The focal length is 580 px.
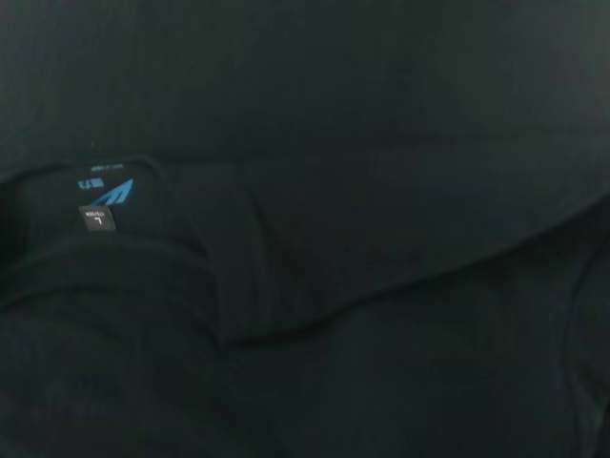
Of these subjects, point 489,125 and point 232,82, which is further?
point 232,82

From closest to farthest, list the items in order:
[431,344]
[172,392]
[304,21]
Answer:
[431,344] < [172,392] < [304,21]

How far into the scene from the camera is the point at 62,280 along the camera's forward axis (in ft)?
1.027

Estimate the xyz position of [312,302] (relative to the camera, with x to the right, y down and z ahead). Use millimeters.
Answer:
(1, 32, 252)

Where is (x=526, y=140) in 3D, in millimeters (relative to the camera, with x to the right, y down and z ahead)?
(89, -37, 241)

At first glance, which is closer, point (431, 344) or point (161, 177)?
point (431, 344)

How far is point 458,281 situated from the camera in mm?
231

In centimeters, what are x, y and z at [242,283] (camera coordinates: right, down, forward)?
(-3.2, 2.5, 27.0)

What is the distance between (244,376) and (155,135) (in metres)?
0.149

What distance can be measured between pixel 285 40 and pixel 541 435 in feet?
0.740

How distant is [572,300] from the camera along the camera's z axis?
8.38 inches

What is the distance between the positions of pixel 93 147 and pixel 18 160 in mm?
59

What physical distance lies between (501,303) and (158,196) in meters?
0.183

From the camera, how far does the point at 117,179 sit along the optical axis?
1.063ft

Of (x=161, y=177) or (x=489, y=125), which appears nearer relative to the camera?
(x=489, y=125)

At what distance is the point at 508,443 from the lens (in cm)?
20.5

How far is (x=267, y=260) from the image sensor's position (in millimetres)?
269

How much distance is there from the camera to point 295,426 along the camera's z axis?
23.6 centimetres

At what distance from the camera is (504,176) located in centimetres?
23.9

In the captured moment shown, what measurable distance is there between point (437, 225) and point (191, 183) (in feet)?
0.436

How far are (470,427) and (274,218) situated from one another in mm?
126

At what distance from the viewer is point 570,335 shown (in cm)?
20.9

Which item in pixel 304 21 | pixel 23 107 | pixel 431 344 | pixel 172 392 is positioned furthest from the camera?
pixel 23 107
